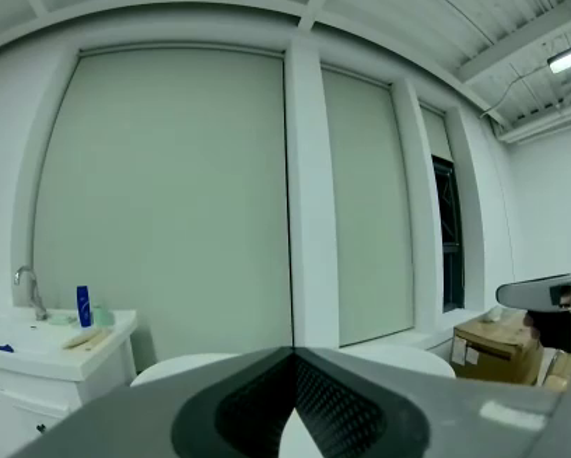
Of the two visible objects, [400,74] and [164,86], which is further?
[400,74]

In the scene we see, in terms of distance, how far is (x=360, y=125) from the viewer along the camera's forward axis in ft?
4.857

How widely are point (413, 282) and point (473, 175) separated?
4.162 feet

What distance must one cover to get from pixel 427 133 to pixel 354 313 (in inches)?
71.68

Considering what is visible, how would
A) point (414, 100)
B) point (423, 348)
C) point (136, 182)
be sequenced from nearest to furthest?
point (136, 182)
point (423, 348)
point (414, 100)

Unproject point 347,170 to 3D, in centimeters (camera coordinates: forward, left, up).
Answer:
(138.5, -42.2, 40.4)

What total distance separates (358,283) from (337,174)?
0.729 meters

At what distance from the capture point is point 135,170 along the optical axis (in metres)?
1.019

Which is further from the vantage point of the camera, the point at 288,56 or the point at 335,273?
the point at 288,56

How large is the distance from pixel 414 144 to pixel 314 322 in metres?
1.514

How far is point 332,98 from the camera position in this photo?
1443 millimetres

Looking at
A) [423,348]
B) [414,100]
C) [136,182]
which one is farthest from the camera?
[414,100]

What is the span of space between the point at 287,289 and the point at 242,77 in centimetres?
141.0

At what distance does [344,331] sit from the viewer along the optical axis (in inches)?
47.63

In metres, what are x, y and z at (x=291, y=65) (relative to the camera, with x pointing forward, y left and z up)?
(1.240, -0.037, 1.110)

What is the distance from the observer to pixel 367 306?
128.0cm

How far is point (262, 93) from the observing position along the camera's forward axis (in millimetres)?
1288

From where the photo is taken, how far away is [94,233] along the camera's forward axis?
3.003 feet

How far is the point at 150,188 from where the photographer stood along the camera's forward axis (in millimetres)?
1034

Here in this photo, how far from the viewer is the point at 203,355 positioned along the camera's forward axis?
2.655ft

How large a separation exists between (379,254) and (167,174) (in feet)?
4.631

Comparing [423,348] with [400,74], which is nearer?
[423,348]

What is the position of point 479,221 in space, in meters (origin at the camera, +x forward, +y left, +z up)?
(1.550, -1.799, 0.090)
